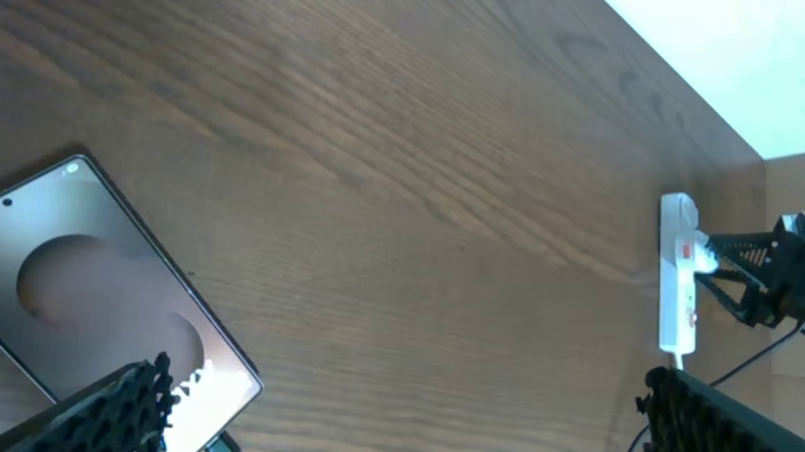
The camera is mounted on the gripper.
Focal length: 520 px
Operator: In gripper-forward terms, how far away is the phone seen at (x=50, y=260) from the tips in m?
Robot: about 0.137 m
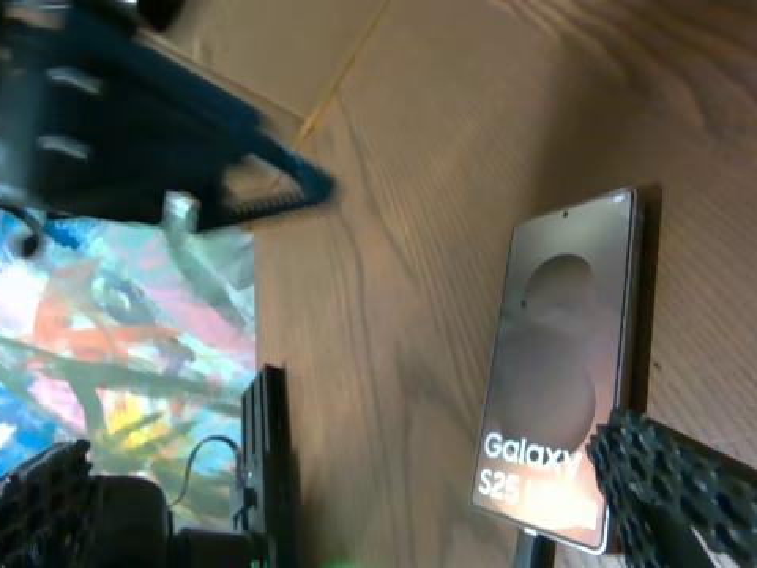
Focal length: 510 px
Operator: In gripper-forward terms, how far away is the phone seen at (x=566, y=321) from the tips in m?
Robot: about 0.149 m
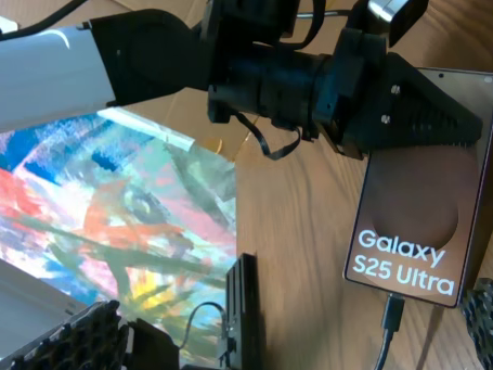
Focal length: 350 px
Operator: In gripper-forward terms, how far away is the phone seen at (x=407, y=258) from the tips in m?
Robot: about 0.128 m
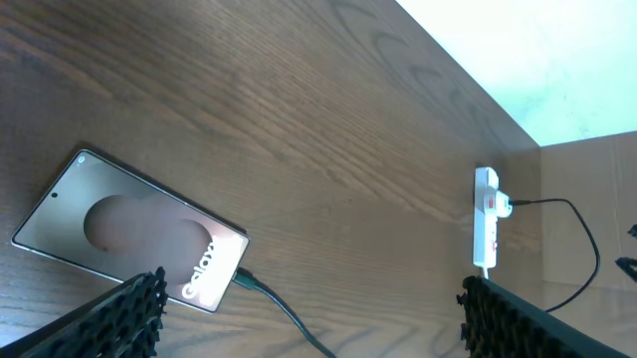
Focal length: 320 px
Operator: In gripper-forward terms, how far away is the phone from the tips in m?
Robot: about 0.138 m
